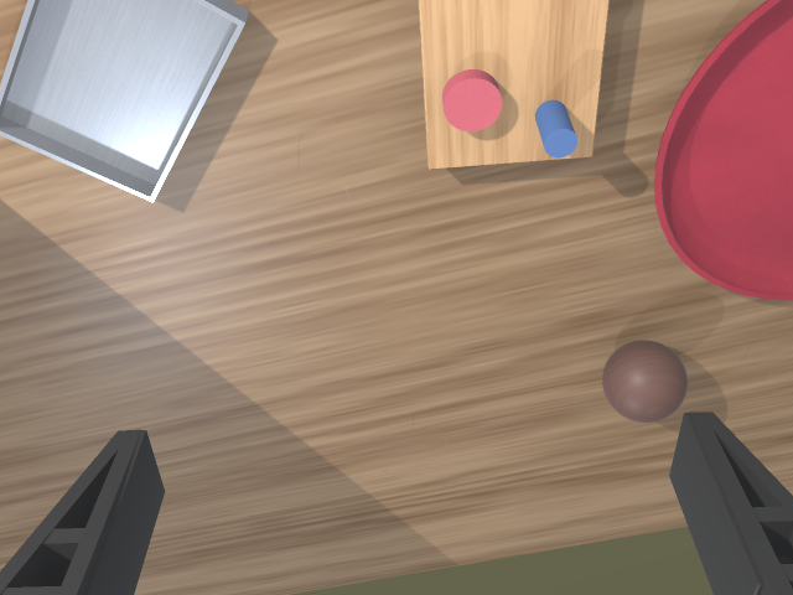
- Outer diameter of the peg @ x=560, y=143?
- 0.4 inches
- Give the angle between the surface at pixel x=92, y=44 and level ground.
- 0°
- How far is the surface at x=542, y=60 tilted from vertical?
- 90°
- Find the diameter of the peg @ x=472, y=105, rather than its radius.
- 0.8 inches
